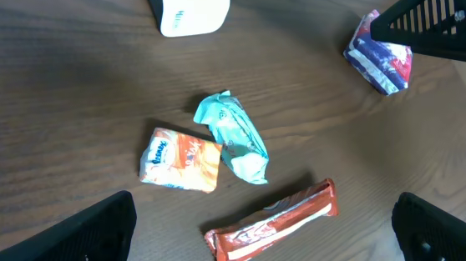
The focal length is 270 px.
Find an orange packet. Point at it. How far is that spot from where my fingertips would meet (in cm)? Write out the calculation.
Where the fingertips would meet: pixel (260, 207), depth: about 9.5 cm
Orange packet: pixel (179, 161), depth: about 26.9 cm
Ahead = object depth - fingertip depth = 26.9 - 9.5 = 17.4 cm
Right of the fingertips: about -8.2 cm
Down from the fingertips: about 1.6 cm
Distance = sqrt(ahead^2 + right^2 + down^2) = sqrt(17.4^2 + (-8.2)^2 + 1.6^2) = 19.3 cm
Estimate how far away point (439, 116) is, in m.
0.644
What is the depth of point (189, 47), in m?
0.359
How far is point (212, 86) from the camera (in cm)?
35.7
